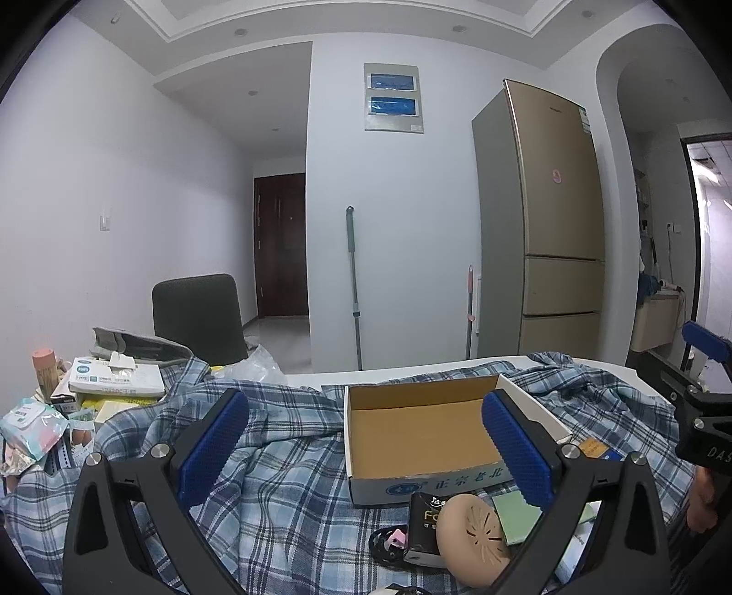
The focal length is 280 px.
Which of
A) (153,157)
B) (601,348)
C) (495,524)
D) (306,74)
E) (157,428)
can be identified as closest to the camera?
(495,524)

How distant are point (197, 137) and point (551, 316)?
122.21 inches

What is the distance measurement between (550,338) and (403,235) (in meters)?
0.889

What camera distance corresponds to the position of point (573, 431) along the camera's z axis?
0.268m

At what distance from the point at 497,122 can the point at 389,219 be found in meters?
0.762

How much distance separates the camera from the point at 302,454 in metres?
0.290

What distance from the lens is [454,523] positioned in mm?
134

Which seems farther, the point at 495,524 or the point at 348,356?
the point at 348,356

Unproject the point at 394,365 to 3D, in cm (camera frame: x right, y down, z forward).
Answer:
(15.8, 31.0, 154.2)

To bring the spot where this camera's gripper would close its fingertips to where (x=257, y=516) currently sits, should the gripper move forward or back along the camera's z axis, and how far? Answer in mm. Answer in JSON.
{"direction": "forward", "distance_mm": 54}

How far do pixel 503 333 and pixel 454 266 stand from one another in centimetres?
45.3

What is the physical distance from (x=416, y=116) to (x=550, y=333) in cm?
132.0

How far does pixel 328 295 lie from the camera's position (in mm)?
1460

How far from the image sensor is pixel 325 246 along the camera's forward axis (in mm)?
1415

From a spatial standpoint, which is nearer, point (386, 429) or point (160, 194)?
point (386, 429)

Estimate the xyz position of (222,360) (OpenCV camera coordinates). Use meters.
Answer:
(-0.565, 0.204, 0.996)

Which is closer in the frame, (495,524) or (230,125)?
(495,524)

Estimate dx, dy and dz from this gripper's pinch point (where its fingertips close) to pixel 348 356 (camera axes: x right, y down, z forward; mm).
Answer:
(-92, 222, 1393)

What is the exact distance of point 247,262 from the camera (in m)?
3.675

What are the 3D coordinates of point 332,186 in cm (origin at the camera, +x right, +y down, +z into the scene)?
(-17.3, -64.1, 135.9)

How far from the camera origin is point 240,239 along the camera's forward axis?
3414mm

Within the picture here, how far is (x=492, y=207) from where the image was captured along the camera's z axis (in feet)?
4.090

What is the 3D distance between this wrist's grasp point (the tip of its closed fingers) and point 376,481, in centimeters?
12.8

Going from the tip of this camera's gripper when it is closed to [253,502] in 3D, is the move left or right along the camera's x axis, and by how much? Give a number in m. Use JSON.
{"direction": "left", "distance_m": 0.104}

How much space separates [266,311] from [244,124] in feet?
8.814

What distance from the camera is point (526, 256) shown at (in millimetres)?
989

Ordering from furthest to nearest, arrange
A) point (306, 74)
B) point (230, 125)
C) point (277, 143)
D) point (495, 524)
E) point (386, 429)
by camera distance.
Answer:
1. point (277, 143)
2. point (230, 125)
3. point (306, 74)
4. point (386, 429)
5. point (495, 524)
